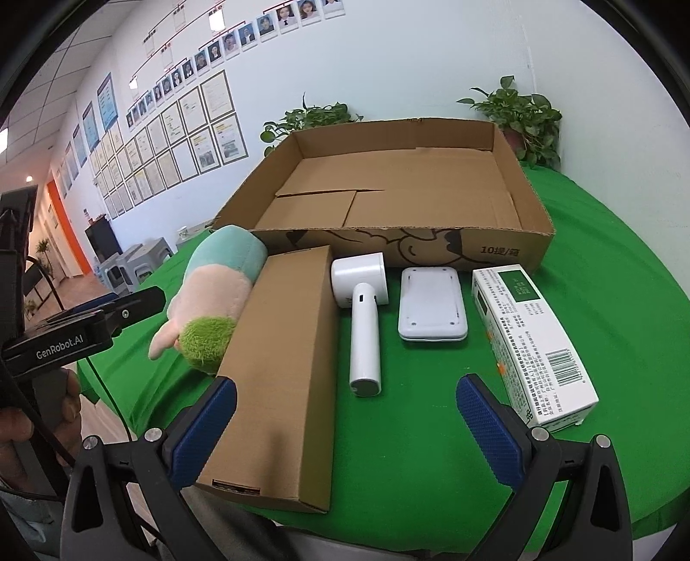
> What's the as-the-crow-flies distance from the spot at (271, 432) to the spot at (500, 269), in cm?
26.4 cm
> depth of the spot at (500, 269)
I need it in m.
0.250 m
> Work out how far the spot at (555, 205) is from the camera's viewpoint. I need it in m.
0.471 m
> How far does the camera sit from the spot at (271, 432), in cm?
14.5 cm
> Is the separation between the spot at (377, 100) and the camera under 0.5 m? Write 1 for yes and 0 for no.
0
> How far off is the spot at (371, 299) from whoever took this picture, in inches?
10.3 in
